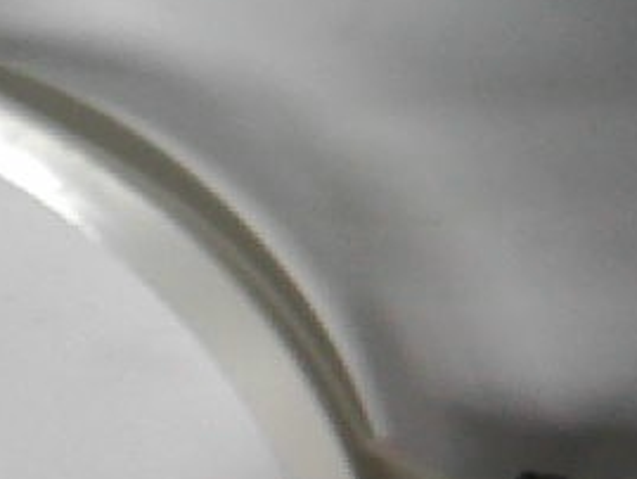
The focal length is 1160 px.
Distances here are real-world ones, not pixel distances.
how far between pixel column 628, row 451 and pixel column 574, row 247
That's roughly 2.4 centimeters.
Compute the norm of the vector from pixel column 396, row 321 to pixel column 562, row 409.
Close to 2.1 centimeters.
Where along the depth axis is pixel column 337, row 363, counting from the camera?
Close to 11.1 centimeters.
Where along the depth axis is pixel column 396, row 321, counting from the camera?
About 13.0 centimeters from the camera.
